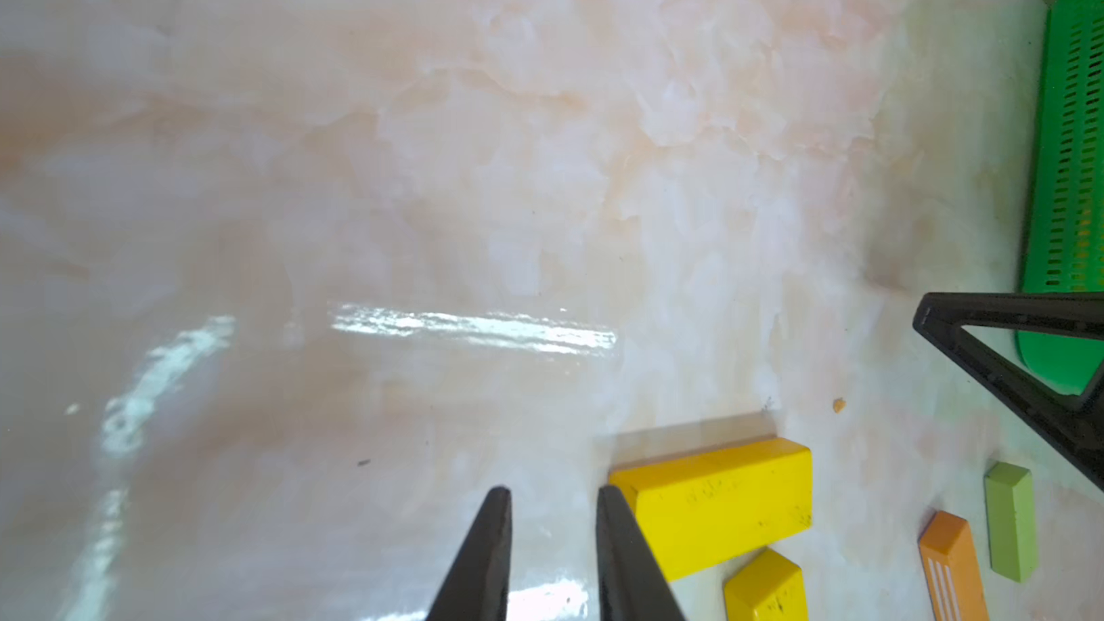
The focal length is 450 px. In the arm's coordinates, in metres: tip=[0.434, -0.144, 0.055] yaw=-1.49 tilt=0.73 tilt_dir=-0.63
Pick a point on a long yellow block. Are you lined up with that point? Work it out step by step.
Long yellow block: pixel (718, 505)
Going straight down, the gripper lands at: (487, 446)
Error right in the image ≈ 0.079 m
Error up in the image ≈ -0.027 m
Image right, in the arm's axes = (cos(yaw), sin(yaw)) = (cos(-1.49), sin(-1.49)) = (0.081, -0.997)
Image up, in the arm's axes = (-sin(yaw), cos(yaw)) = (0.997, 0.081)
Move = error right × image right + error up × image up = 0.079 × (0.081, -0.997) + (-0.027) × (0.997, 0.081) = (-0.021, -0.081) m
Goal = tip + move = (0.434, -0.144) + (-0.021, -0.081) = (0.413, -0.225) m
Length of the move = √((-0.021)² + (-0.081)²) = 0.084 m
Lined up (within 0.02 m)? 0.084 ≥ 0.02, so no
